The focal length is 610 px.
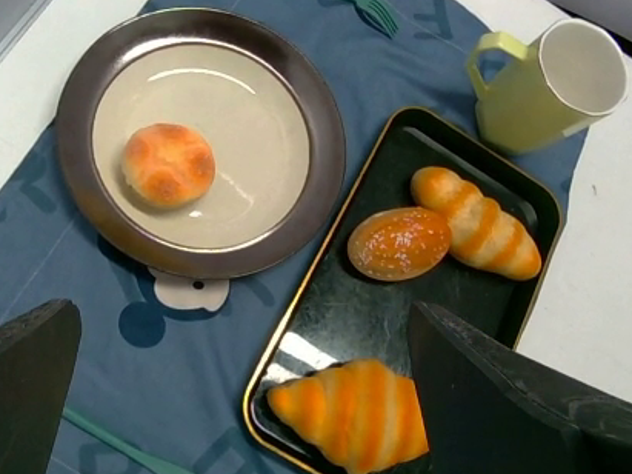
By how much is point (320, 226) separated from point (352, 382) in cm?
12.2

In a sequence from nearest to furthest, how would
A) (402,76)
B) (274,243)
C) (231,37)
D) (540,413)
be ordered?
1. (540,413)
2. (274,243)
3. (231,37)
4. (402,76)

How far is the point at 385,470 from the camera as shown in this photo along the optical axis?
43.8 cm

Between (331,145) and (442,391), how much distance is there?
15.27 inches

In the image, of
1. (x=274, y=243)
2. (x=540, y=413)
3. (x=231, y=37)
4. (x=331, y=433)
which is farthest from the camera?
(x=231, y=37)

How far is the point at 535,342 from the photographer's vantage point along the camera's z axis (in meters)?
0.543

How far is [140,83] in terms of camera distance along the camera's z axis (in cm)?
46.9

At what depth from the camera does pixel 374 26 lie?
22.41 inches

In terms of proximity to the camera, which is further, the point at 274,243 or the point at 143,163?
the point at 274,243

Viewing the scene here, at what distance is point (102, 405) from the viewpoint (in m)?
0.410

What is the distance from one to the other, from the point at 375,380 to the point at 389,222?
0.121 m

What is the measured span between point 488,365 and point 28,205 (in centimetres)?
40.9

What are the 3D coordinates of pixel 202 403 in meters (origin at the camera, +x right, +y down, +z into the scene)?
(-0.083, 0.121, 0.430)

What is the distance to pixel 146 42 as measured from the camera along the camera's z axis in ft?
1.547

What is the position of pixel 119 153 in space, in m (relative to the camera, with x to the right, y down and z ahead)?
(-0.150, -0.064, 0.448)

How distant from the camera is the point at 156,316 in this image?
0.438 metres

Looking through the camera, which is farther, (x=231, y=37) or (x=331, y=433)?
(x=231, y=37)

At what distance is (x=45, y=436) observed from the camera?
0.410 feet

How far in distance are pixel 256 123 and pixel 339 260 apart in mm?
131

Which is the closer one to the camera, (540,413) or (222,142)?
(540,413)

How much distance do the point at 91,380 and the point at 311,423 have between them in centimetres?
15.8

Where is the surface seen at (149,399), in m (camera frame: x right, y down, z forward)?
(-0.119, 0.116, 0.421)

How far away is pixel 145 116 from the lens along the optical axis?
465 mm
